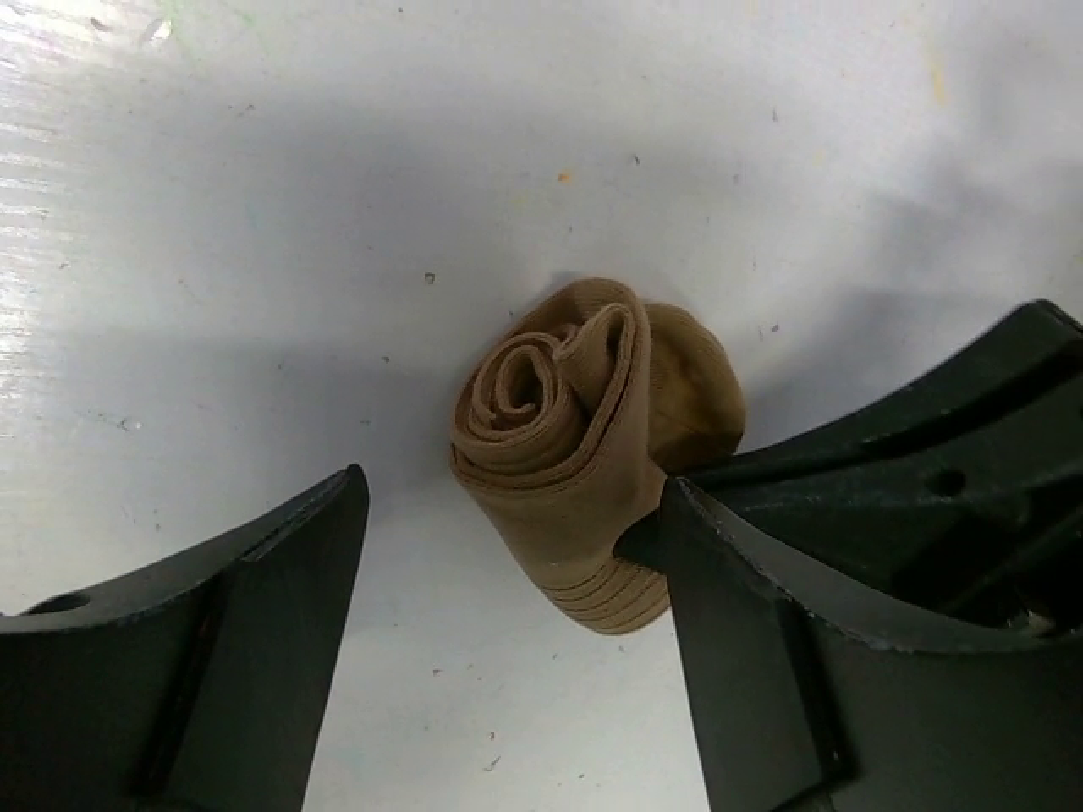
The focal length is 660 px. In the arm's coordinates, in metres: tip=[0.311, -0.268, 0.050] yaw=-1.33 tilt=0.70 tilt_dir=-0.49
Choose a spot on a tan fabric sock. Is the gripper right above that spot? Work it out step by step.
Tan fabric sock: at (606, 393)
Where the gripper would land: (479, 457)
Error right in the picture: about 0.028 m
Error up in the picture: about 0.016 m
Picture right, in the arm's axes = (cos(yaw), sin(yaw)) = (cos(-1.33), sin(-1.33)) = (0.238, -0.971)
Picture up, in the arm's axes = (-sin(yaw), cos(yaw)) = (0.971, 0.238)
Move = error right * picture right + error up * picture up = 0.028 * (0.238, -0.971) + 0.016 * (0.971, 0.238) = (0.022, -0.023) m
Target = tip + move = (0.311, -0.268) + (0.022, -0.023) = (0.333, -0.291) m
Distance to move = sqrt(0.022^2 + (-0.023)^2) = 0.032 m
Lined up (within 0.02 m)? 0.032 >= 0.02, so no
